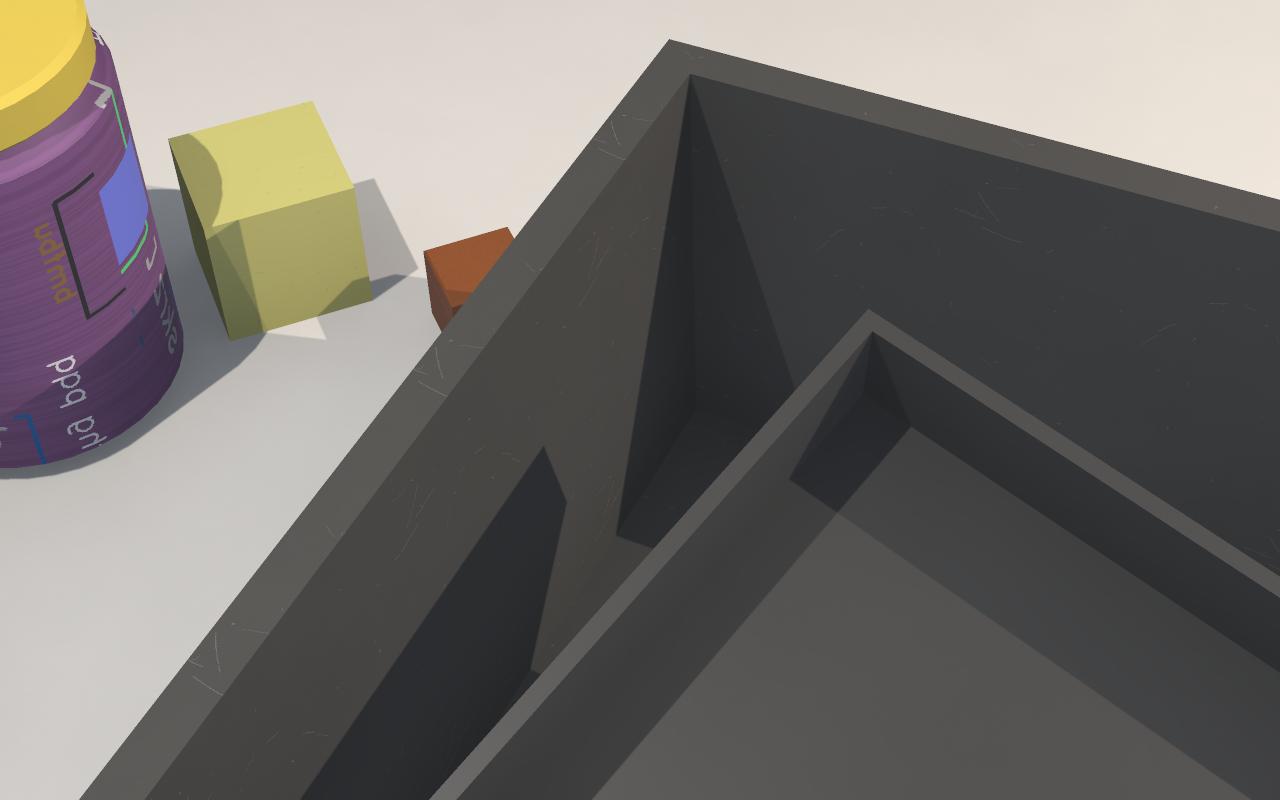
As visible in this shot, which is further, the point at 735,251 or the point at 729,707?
the point at 735,251

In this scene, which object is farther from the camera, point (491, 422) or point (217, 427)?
point (217, 427)

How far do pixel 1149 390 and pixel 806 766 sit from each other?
0.144 meters

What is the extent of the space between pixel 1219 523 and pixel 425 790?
0.686 feet

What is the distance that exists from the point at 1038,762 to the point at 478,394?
14.0 centimetres

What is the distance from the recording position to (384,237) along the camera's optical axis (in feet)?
2.166

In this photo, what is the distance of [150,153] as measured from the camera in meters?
0.693

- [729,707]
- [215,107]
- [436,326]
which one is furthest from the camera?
[215,107]

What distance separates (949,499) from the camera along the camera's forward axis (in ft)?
1.534

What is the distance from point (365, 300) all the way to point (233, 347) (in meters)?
0.042

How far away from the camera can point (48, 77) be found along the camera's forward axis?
20.57 inches

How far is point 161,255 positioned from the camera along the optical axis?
59.8 centimetres

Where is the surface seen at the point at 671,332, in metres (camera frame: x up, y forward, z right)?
(0.018, 0.561, 0.008)

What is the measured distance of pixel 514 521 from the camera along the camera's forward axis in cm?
49.9

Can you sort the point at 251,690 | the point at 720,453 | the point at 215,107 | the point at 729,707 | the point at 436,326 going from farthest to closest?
the point at 215,107 → the point at 436,326 → the point at 720,453 → the point at 729,707 → the point at 251,690

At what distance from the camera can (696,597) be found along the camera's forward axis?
17.97 inches

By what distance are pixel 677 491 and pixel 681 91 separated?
0.118 metres

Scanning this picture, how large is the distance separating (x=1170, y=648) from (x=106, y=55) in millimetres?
308

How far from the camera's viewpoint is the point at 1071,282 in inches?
19.96

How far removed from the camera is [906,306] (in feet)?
1.761

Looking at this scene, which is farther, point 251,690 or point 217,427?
point 217,427

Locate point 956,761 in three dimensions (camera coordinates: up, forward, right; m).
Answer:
(-0.074, 0.437, 0.065)

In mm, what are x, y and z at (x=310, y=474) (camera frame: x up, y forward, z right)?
(-21, 592, -91)
